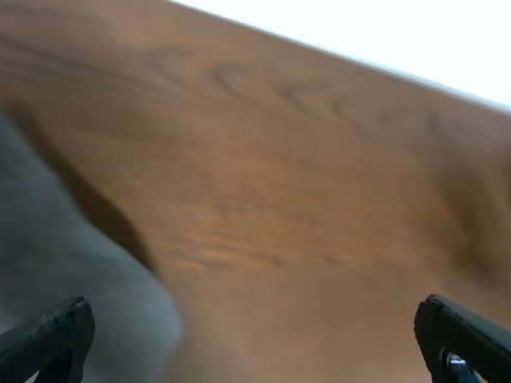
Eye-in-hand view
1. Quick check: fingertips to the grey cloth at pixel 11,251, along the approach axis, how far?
17.1 cm.
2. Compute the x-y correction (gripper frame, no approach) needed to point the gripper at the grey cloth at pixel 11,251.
Left by 21.0 cm and down by 10.3 cm.
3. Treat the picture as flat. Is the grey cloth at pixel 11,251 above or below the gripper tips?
Above.
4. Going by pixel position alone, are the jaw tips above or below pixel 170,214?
Below.
